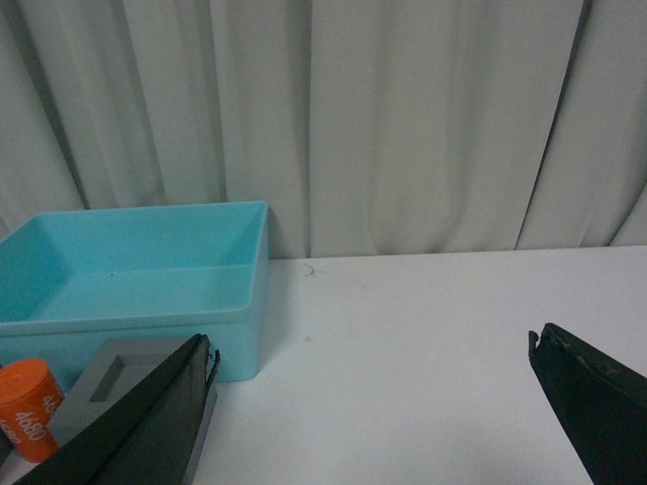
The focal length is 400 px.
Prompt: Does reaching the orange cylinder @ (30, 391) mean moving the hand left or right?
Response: Left

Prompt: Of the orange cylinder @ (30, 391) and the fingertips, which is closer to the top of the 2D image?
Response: The fingertips

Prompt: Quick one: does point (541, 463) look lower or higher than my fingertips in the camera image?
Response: Lower

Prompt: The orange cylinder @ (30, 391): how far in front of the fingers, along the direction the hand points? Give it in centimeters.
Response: About 13.9 centimeters

